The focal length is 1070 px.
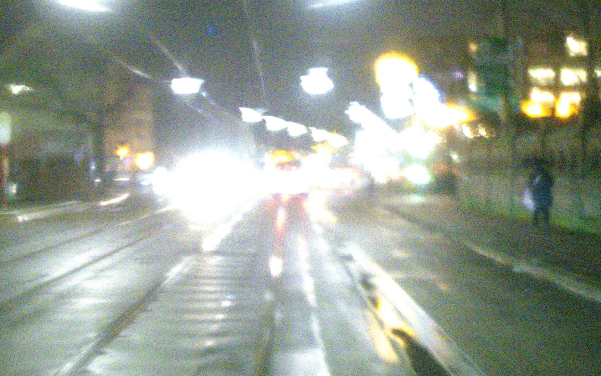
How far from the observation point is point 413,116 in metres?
67.5

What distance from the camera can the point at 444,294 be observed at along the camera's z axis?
1424cm

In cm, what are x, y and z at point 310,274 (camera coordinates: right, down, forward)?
(18, 138, 1642)

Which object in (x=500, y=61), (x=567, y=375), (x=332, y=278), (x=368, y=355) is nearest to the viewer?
(x=567, y=375)

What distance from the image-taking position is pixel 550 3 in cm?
2965

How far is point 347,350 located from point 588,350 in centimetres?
216

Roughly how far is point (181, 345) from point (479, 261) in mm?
11282

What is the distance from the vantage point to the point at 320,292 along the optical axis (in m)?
13.6

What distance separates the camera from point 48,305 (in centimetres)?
1228

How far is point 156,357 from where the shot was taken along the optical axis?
8.82m

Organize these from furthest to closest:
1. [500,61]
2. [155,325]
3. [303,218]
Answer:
1. [303,218]
2. [500,61]
3. [155,325]

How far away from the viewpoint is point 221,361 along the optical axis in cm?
877

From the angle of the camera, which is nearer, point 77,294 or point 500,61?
point 77,294

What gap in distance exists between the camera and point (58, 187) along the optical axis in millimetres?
61201

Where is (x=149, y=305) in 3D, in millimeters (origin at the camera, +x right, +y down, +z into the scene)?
(-1710, 1388, 12330)

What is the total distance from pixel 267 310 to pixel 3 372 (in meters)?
4.10

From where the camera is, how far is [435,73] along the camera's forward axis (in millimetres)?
58072

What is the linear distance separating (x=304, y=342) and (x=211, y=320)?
147 centimetres

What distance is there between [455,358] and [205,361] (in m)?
2.07

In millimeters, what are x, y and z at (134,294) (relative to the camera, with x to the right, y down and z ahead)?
(-2050, 1360, 13362)

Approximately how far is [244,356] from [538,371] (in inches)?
94.0

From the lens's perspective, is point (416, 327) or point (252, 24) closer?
point (416, 327)

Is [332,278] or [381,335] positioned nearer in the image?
[381,335]
